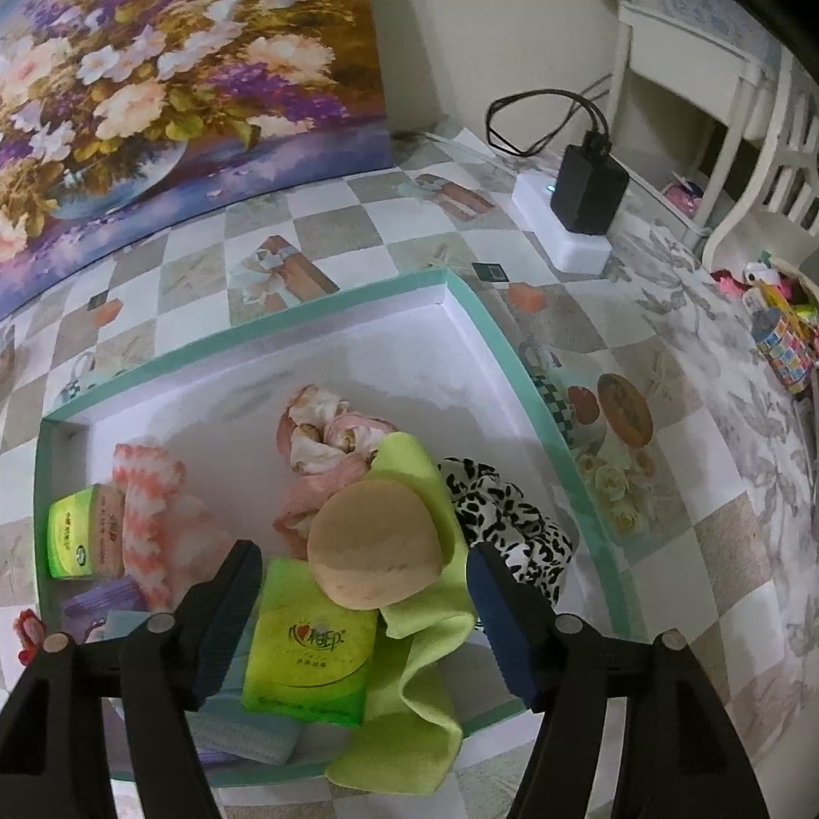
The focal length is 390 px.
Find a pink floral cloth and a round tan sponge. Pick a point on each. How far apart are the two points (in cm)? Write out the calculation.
Pink floral cloth: at (322, 435), depth ≈ 18.4 cm
Round tan sponge: at (376, 555), depth ≈ 13.5 cm
Offset across the image ≈ 5.0 cm
Depth offset = 18.4 - 13.5 = 4.9 cm
Total distance = sqrt(offset across the image^2 + depth offset^2) = sqrt(5.0^2 + 4.9^2) = 7.0 cm
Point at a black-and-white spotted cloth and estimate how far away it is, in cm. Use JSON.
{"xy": [505, 504], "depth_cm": 15.5}
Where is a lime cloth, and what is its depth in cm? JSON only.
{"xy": [417, 637], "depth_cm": 13.7}
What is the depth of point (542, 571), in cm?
15.4
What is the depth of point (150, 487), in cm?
14.5
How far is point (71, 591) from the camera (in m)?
0.178
